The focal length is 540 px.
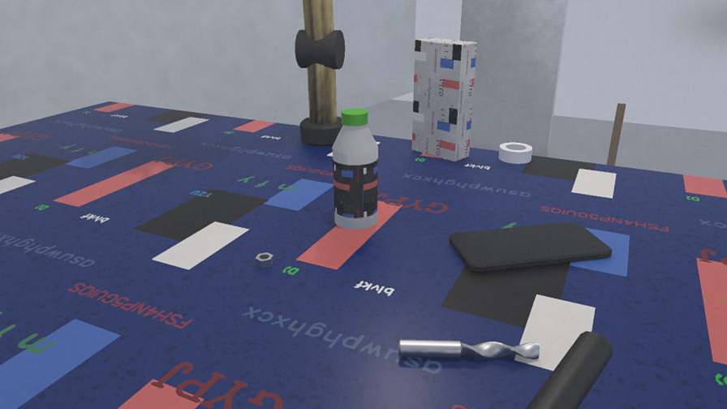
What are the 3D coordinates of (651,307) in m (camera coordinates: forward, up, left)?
(0.492, -0.093, -0.260)

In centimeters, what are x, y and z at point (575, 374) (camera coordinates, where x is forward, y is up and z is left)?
(31.3, -9.8, -12.2)

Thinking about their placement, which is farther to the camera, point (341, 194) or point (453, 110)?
point (453, 110)

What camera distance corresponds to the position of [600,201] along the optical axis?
28.02 inches

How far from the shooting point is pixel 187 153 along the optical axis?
90.8 centimetres

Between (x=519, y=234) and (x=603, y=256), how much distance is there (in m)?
0.088

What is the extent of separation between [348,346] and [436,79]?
51.6cm

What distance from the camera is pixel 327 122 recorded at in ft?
3.084

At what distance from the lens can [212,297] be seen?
51.2cm

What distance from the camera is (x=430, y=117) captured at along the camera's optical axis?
86.9 centimetres

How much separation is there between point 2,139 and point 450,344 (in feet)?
3.123

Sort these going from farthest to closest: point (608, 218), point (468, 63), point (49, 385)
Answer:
point (468, 63), point (608, 218), point (49, 385)

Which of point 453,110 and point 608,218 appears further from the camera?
point 453,110

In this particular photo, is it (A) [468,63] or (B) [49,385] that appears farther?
(A) [468,63]

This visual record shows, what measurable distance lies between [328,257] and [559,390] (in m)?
0.316

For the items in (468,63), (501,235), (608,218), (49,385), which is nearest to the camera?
(49,385)

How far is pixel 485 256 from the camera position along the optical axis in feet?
1.845

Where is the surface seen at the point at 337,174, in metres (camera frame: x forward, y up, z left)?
(0.623, 0.035, 0.029)

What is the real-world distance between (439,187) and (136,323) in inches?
17.14

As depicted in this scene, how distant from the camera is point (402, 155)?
35.12 inches

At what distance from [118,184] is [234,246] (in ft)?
0.926

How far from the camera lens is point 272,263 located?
567 mm

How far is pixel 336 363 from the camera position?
0.425 meters
